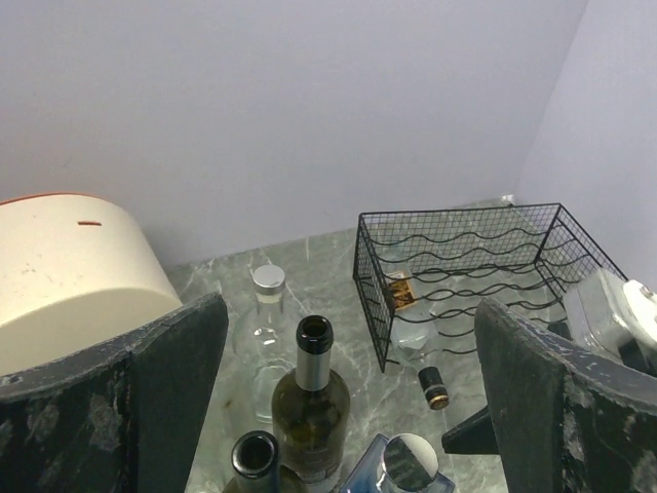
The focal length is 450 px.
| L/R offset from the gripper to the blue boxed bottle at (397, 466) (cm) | right: 2.3 |
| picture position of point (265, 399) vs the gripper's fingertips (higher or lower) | lower |
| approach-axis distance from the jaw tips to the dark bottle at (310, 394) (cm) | 6.4 |
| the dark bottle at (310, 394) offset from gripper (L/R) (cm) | left: 4.5 |
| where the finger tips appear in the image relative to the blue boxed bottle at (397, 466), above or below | above |
